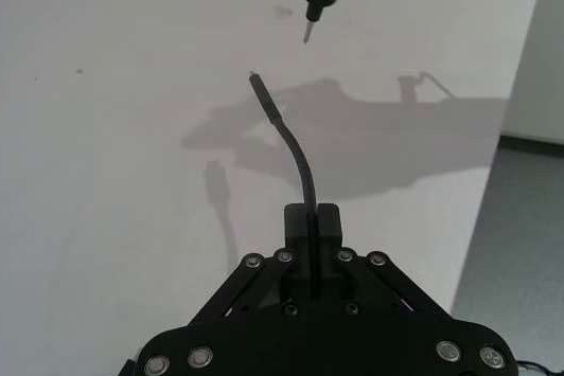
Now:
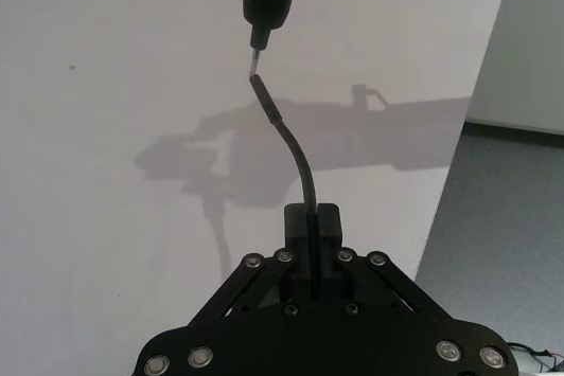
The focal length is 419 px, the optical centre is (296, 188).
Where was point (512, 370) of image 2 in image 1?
on the gripper
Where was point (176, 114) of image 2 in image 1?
[187, 109]
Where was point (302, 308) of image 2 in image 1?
on the gripper
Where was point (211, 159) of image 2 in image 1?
[225, 159]
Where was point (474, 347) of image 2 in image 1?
on the gripper
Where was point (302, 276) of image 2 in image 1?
on the gripper
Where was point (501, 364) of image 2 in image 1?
on the gripper
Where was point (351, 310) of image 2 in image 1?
on the gripper
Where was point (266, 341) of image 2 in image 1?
on the gripper
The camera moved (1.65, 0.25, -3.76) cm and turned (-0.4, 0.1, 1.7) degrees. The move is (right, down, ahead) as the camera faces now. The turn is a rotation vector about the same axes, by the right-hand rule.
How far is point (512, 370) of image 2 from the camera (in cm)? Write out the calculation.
Match in image 1: it moves with the camera, so can't triangulate
Estimated depth: about 9.5 cm
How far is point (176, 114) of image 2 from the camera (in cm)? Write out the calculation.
Match in image 1: (187, 109)
Lens distortion: small
Without the rotation = (187, 109) rotated by (0.4, -0.1, -1.7) degrees = (184, 109)
Parallax in x = 184 - 176 = 8 px, too small to triangulate
Estimated depth: about 35.4 cm
